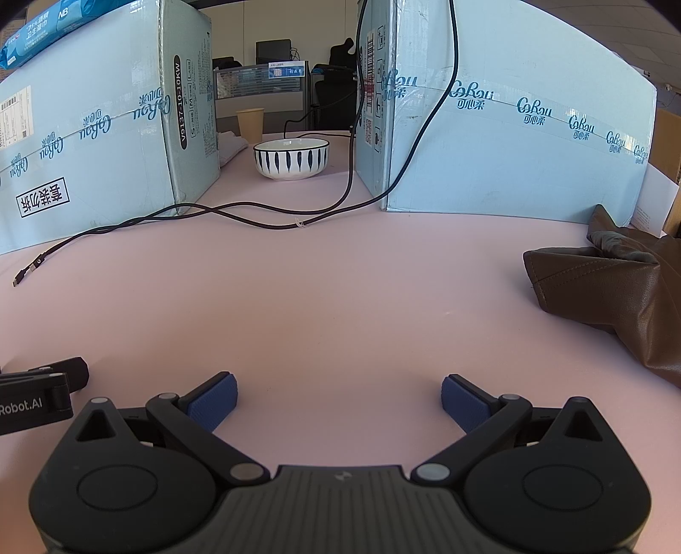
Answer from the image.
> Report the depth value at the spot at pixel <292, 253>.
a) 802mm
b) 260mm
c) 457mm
b)
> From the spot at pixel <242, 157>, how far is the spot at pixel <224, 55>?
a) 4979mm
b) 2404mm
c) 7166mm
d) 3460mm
d)
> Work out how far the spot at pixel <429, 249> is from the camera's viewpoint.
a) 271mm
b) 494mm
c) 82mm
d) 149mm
a)
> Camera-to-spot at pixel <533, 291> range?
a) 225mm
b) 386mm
a)
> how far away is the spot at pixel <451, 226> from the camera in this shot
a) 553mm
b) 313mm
b)
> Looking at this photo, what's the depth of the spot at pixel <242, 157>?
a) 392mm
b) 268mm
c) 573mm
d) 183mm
c)
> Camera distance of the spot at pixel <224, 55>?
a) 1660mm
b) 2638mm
b)
